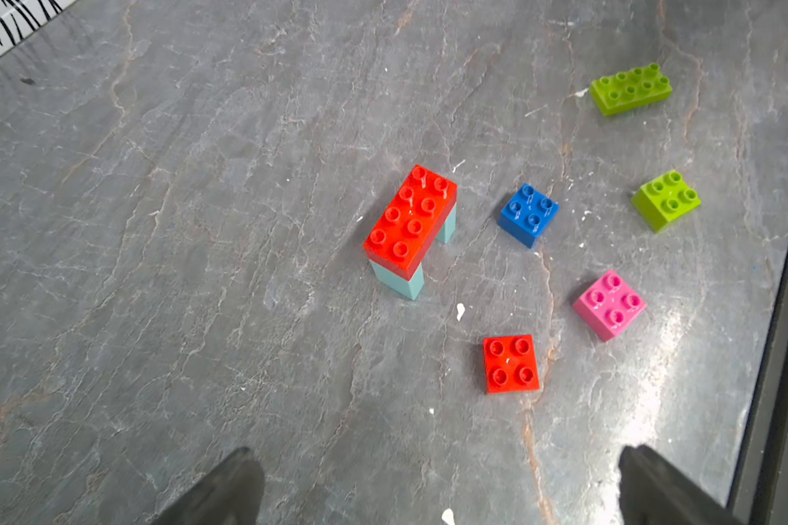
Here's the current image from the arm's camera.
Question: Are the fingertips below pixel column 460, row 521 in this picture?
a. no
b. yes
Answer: a.

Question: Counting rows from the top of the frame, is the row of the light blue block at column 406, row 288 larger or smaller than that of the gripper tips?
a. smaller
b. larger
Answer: a.

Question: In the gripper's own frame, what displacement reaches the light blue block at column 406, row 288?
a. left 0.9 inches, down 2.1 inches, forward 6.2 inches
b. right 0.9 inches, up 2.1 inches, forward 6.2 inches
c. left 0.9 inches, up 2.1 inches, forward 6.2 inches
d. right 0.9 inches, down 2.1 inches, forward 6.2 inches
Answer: a.

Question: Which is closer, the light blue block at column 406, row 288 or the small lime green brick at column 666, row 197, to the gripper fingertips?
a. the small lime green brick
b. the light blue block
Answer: b.

